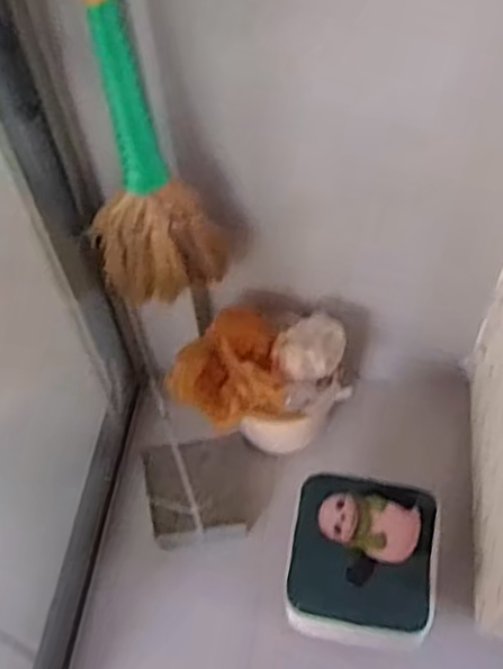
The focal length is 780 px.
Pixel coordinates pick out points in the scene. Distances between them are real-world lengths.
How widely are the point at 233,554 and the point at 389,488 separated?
1.313 ft

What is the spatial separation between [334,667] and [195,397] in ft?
1.932

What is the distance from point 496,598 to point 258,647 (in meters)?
0.515

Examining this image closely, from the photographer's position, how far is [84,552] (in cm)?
165.5

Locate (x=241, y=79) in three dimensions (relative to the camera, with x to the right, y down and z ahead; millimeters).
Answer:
(-23, -566, 1685)

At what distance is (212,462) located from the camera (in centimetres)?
170.6

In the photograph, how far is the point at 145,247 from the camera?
137.2 cm

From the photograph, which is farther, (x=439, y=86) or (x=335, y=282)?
(x=335, y=282)

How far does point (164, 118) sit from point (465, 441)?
1.013 metres

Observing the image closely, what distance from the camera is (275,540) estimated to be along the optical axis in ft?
5.539

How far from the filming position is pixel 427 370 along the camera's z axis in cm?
177.0

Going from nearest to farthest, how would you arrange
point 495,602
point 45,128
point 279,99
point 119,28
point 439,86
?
point 119,28 → point 45,128 → point 495,602 → point 439,86 → point 279,99

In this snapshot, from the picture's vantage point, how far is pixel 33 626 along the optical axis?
5.326 ft

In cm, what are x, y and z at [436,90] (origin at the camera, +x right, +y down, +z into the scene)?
(37.3, -49.3, 152.5)

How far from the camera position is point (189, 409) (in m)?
1.541

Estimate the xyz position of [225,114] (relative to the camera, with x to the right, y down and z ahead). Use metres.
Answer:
(-0.059, -0.505, 1.749)

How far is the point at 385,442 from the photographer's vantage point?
6.047 ft

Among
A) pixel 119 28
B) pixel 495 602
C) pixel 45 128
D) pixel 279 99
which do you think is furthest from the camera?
pixel 279 99

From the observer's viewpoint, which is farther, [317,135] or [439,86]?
[317,135]

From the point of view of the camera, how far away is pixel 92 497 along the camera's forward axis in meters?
1.688

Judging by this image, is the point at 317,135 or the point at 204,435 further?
the point at 317,135

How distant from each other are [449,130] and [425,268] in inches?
12.01

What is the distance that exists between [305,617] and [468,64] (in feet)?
3.581
